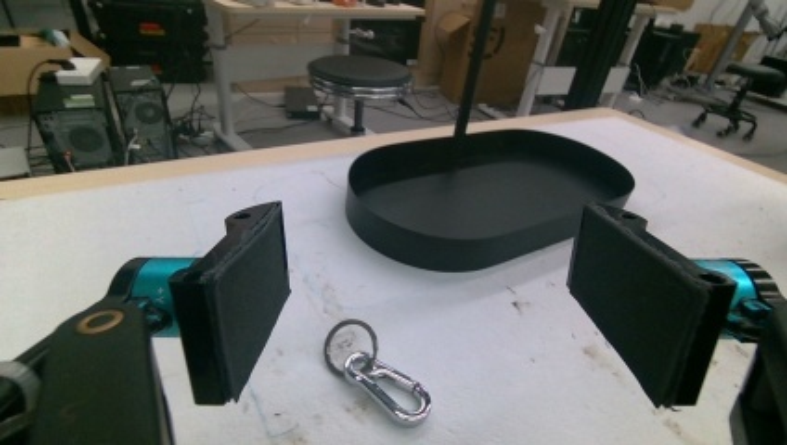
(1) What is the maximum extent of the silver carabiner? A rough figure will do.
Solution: 51 millimeters.
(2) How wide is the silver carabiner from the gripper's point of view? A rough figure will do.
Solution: 19 millimeters.
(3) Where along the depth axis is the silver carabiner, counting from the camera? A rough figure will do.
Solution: 213 millimeters.
